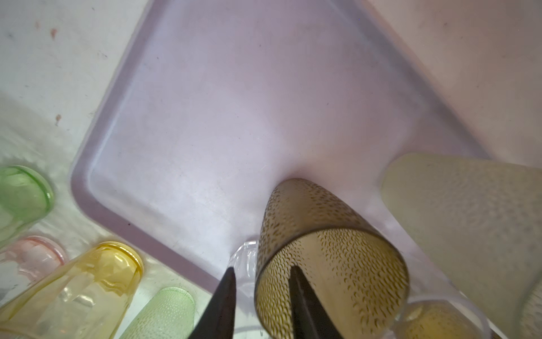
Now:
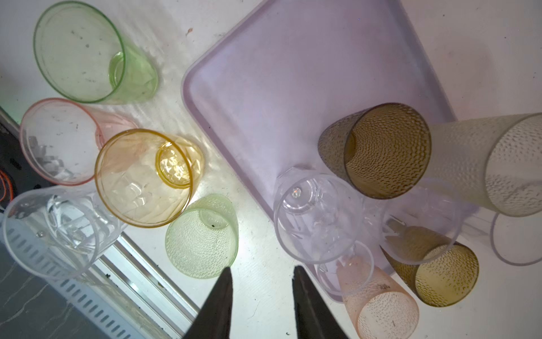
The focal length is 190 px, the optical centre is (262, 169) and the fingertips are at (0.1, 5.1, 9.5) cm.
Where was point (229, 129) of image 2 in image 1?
[154, 220]
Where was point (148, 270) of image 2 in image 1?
out of view
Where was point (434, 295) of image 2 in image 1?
out of view
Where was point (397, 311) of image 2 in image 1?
out of view
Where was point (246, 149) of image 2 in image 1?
[181, 235]
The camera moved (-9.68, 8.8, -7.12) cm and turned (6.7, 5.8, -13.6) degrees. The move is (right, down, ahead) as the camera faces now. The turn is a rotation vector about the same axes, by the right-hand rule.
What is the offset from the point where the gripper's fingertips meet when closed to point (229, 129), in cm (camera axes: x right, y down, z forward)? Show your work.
Same point in image 1: (154, 220)
Lens distortion: small
Corrected for the turn = (154, 220) rotated by (-6.7, -5.8, 13.6) degrees = (110, 216)
Shift in x = 110 - 229 = -119 px
Pixels from centre = 110 - 262 = -152 px
Depth = (focal length · move right - pixels from centre · move ahead) / shift = (190 · (-9.68) - (-152) · (-7.12)) / (-119) = (-1839.2 - 1082.24) / (-119) = -2921.44 / (-119) = 24.5 cm
Right of the camera ≈ -4.1 cm
Down from the camera ≈ -4.8 cm
From the fingertips = (right, down, depth) - fingertips = (-4.1, -4.8, 24.5) - (0.1, 5.1, 9.5) = (-4.2, -9.9, 15.0) cm
Would the fingertips close on that exact spot? no
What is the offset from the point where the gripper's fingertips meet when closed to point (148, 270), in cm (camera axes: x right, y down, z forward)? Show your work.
Same point in image 1: out of view, so can't triangulate
Depth by eye ≈ 28.0 cm
Right of the camera ≈ -16.7 cm
Down from the camera ≈ 13.9 cm
From the fingertips = (right, down, depth) - fingertips = (-16.7, 13.9, 28.0) - (0.1, 5.1, 9.5) = (-16.8, 8.8, 18.5) cm
Would the fingertips close on that exact spot? no
